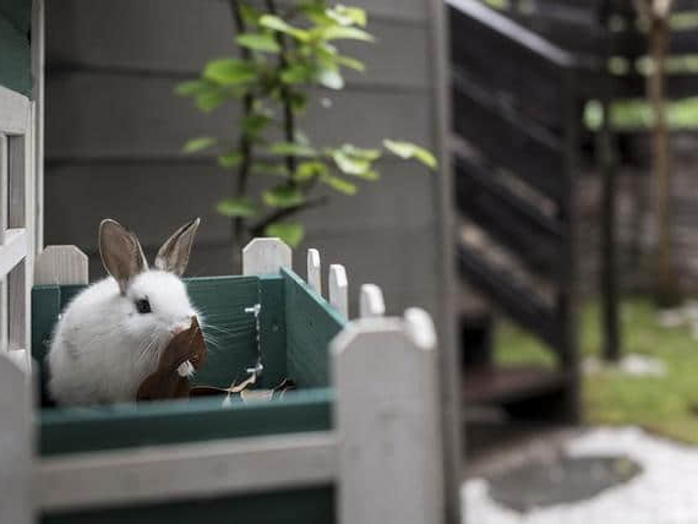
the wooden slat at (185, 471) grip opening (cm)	4.6
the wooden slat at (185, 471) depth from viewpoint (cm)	111.9
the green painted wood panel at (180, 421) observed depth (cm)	113.7
